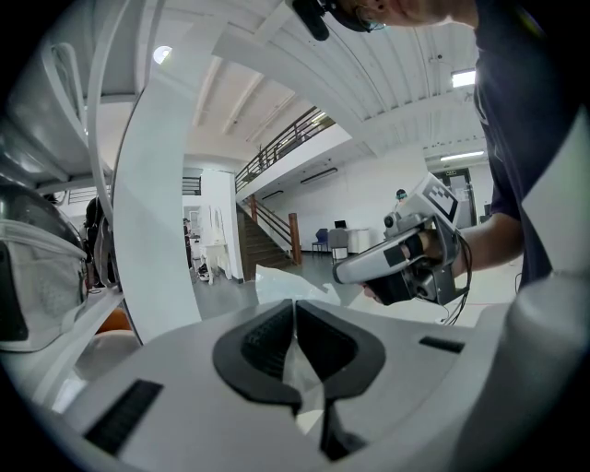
> I need to know if the spot at pixel <212, 163> is closer than 7 ft to the camera. (Y/N)
N.
> I need to know if the spot at pixel <370, 179> is closer than 5 ft to the camera. (Y/N)
N.
> I need to know if the spot at pixel <225, 175> is closer than 3 ft to the camera. (Y/N)
N.
> I need to know if the spot at pixel <264, 133> is closer than 9 ft to the camera. (Y/N)
N.
> I need to know if the spot at pixel <234, 217> is closer than 14 ft to the camera. (Y/N)
Y.
